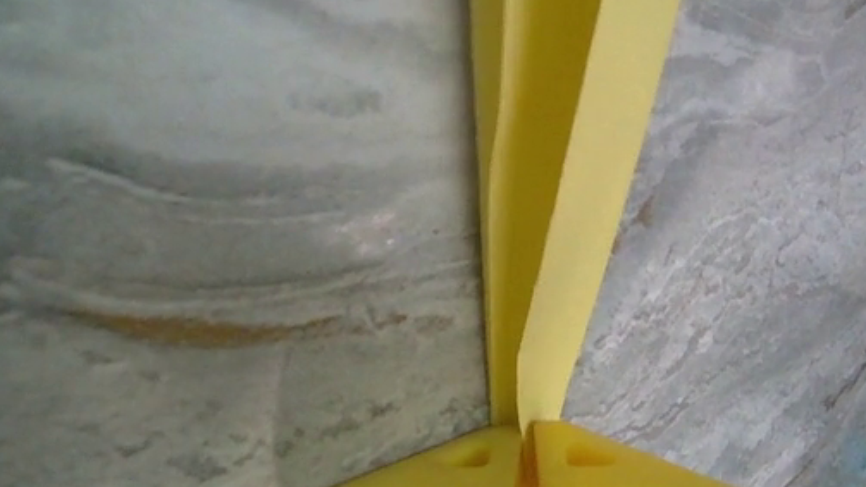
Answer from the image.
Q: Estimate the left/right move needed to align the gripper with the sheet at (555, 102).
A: Right by 0.3 cm
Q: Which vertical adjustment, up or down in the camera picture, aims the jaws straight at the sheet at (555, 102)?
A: Up
